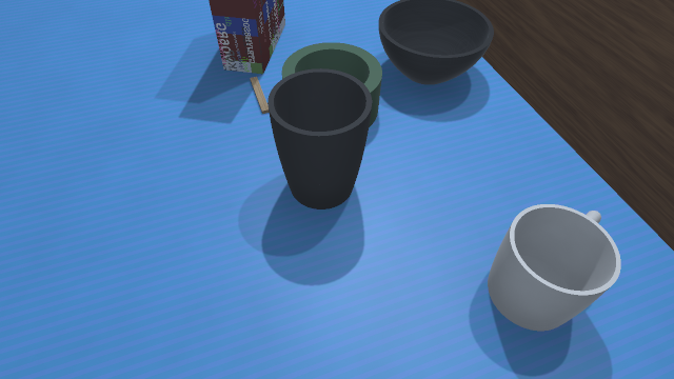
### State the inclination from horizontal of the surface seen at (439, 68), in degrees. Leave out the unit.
71

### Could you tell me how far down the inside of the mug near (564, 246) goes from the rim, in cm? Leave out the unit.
6.2

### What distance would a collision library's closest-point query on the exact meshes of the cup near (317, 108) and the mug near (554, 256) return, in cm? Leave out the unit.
12.4

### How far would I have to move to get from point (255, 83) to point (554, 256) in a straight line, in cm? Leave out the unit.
35.2

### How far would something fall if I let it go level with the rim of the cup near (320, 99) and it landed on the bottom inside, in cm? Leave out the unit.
9.6

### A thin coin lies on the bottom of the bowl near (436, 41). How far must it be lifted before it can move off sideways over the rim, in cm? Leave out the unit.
5.8

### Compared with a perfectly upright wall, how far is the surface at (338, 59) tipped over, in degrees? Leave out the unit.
0

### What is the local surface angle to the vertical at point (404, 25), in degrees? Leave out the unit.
28

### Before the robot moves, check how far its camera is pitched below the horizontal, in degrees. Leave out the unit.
51

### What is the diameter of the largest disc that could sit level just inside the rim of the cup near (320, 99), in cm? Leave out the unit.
7.1

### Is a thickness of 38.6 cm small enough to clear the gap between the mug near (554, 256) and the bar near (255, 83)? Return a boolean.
false

